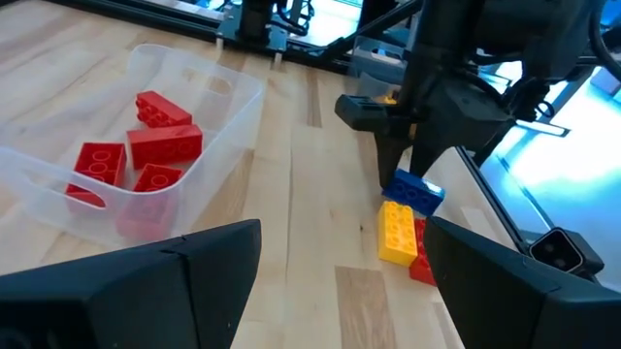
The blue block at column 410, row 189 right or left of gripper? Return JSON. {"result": "right"}
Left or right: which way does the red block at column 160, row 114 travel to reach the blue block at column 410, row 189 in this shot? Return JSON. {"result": "right"}
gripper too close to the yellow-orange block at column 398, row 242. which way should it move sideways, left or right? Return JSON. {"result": "left"}
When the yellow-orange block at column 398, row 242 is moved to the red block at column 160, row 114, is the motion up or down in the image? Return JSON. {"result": "up"}
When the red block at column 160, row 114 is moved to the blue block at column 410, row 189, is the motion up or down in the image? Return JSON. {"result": "down"}
